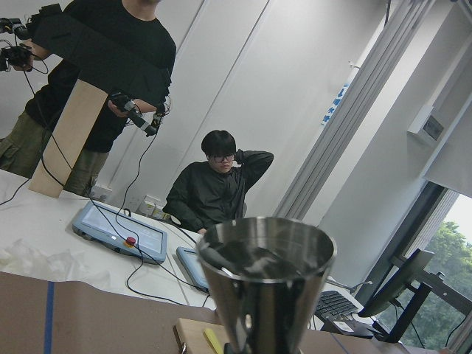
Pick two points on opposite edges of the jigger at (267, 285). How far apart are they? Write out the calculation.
Physical span ≈ 7.0 cm
Endpoints: (209, 285), (324, 285)
Span in pixels = 324 − 209 = 115 px
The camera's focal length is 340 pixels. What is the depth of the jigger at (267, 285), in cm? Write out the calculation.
Distance = focal length × physical span ÷ span in pixels = 340 × 7.0 ÷ 115 = 20.7 cm
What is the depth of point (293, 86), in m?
2.884
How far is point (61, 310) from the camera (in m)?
0.562
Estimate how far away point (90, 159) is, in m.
1.519
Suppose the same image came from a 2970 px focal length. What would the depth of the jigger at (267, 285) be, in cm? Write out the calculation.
Distance = focal length × physical span ÷ span in pixels = 2970 × 7.0 ÷ 115 = 180.8 cm
